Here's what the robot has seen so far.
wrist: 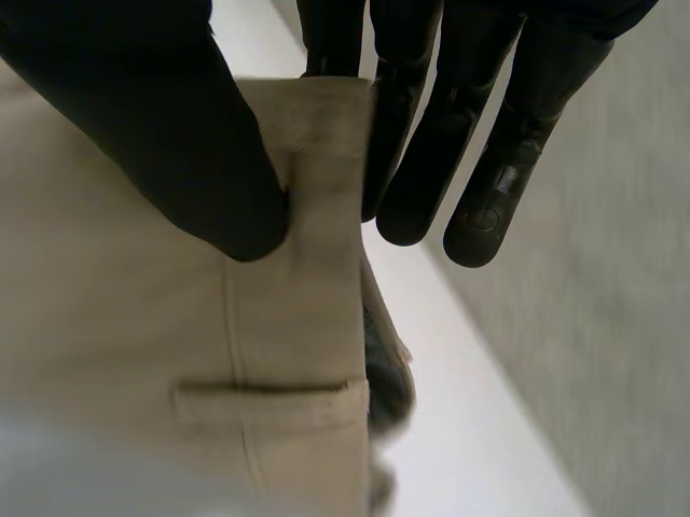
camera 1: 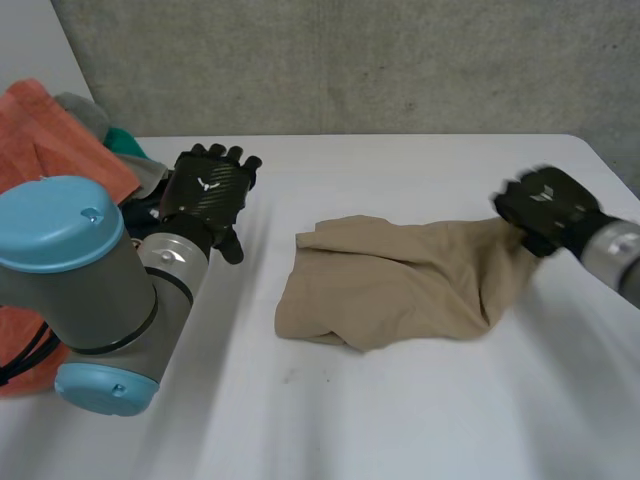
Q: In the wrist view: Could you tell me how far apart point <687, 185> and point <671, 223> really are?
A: The distance is about 4.5 cm.
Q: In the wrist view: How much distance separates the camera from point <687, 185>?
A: Estimated at 47.7 cm.
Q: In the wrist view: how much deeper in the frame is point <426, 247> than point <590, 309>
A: It's 11.5 cm deeper.
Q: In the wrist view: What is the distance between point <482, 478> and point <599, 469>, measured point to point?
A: Best guess: 24.3 cm.
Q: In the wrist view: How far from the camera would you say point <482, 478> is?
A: Somewhere near 37.8 cm.
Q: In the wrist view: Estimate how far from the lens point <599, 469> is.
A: The camera is 51.5 cm from point <599, 469>.
